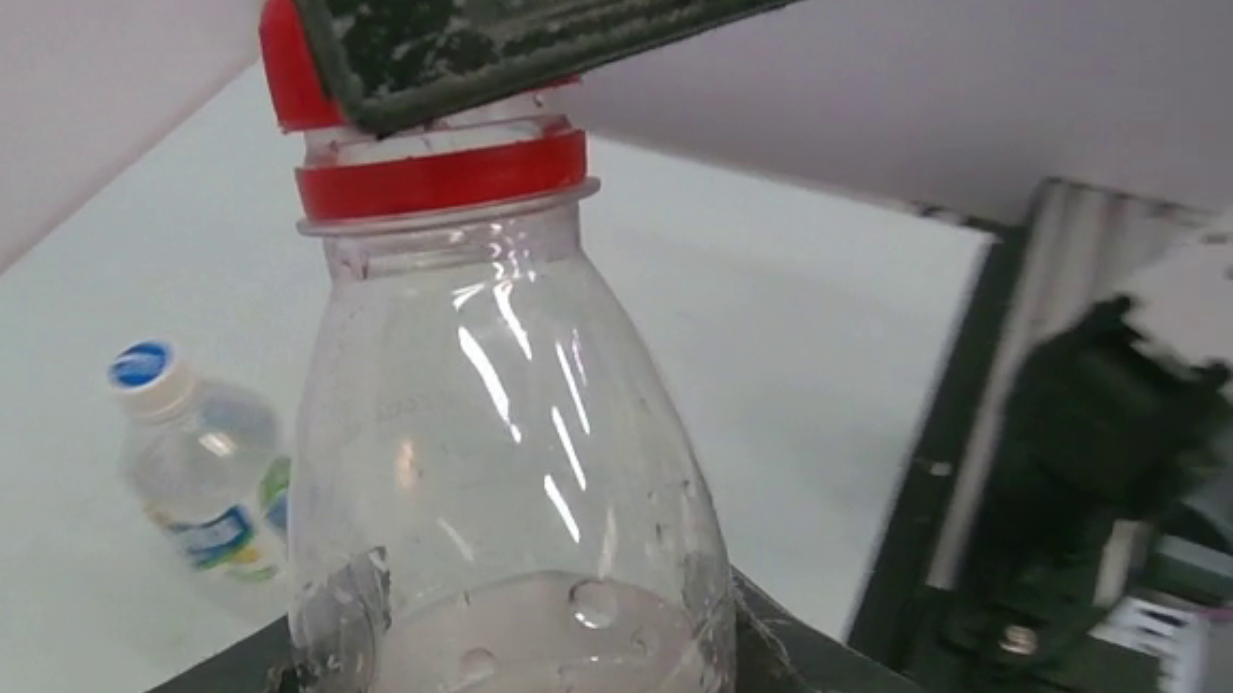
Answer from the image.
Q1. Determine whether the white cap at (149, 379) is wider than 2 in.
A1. No.

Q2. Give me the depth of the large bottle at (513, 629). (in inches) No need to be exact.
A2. 3 in.

